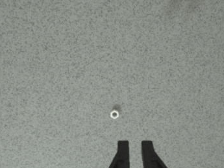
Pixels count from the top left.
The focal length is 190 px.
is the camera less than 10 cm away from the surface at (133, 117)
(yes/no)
no
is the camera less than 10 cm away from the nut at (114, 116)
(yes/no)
no
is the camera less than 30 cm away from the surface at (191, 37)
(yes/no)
yes
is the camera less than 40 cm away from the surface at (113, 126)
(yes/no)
yes
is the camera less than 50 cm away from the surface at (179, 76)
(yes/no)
yes
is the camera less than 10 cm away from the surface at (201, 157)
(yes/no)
no
